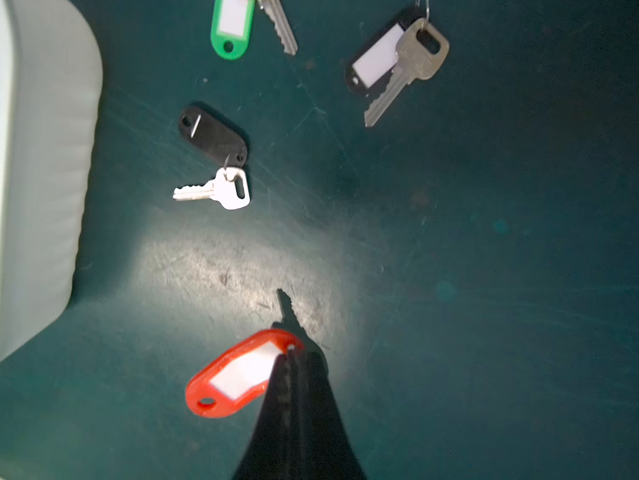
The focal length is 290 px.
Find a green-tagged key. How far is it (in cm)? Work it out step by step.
Pixel: (233, 6)
Edges: (213, 12), (251, 17)
Apparent span = √((251 - 213)² + (17 - 12)²) = 38 px
Real span ≈ 2.2 cm
Distance = focal length · real span / apparent span = 290 · 2.2 / 38 = 16.8 cm
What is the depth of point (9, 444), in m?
0.28
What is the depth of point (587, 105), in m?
0.14
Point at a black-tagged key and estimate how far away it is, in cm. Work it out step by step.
Pixel: (205, 132)
Edges: (181, 114), (245, 161)
Apparent span = √((245 - 181)² + (161 - 114)²) = 79 px
Real span ≈ 4.9 cm
Distance = focal length · real span / apparent span = 290 · 4.9 / 79 = 18.0 cm
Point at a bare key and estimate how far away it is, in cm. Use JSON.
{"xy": [417, 64], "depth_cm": 14.8}
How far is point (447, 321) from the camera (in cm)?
17.5
